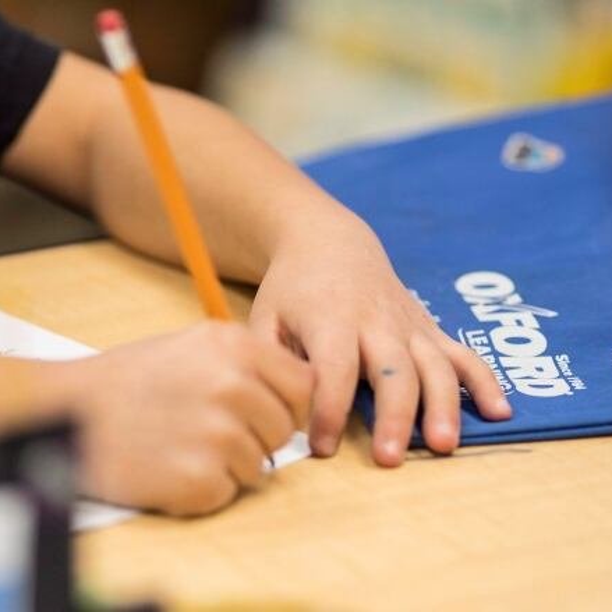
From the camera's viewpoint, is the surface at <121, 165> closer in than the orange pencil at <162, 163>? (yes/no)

no

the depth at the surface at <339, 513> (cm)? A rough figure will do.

98

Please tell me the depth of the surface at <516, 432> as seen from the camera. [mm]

1042

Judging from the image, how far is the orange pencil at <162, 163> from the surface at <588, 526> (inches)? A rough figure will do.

9

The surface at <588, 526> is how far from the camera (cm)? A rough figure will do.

97

